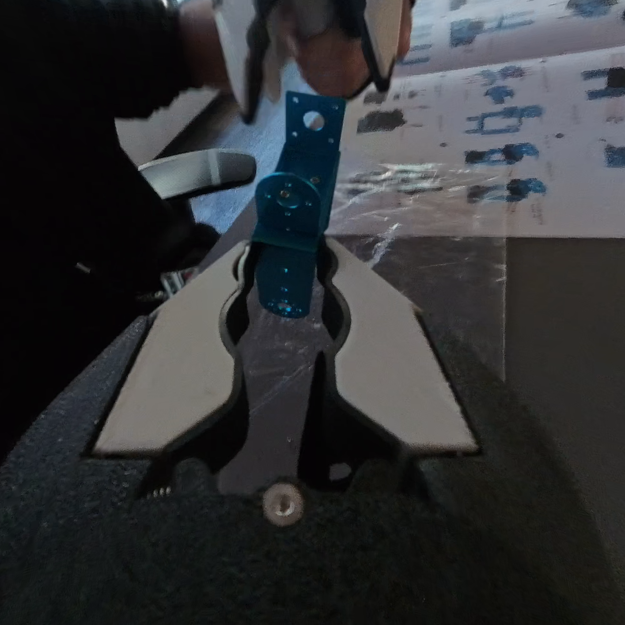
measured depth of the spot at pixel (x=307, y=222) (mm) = 126
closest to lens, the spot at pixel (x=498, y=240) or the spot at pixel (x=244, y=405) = spot at pixel (x=244, y=405)
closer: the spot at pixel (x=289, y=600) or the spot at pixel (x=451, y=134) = spot at pixel (x=289, y=600)
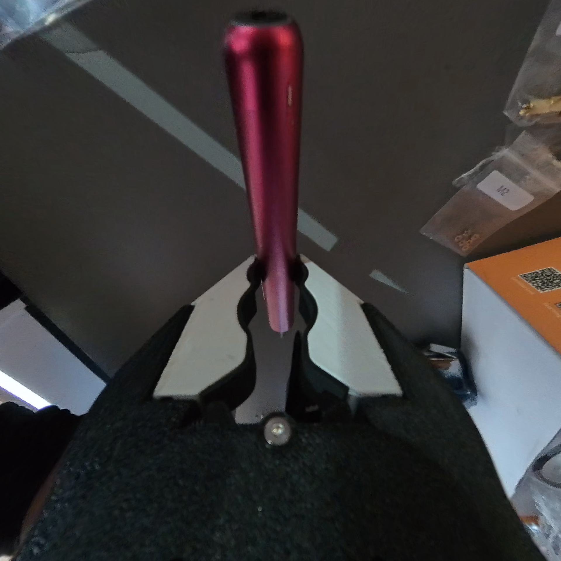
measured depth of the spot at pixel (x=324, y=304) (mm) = 94
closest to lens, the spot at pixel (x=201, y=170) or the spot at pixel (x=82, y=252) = spot at pixel (x=201, y=170)
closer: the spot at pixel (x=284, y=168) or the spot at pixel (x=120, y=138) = spot at pixel (x=284, y=168)
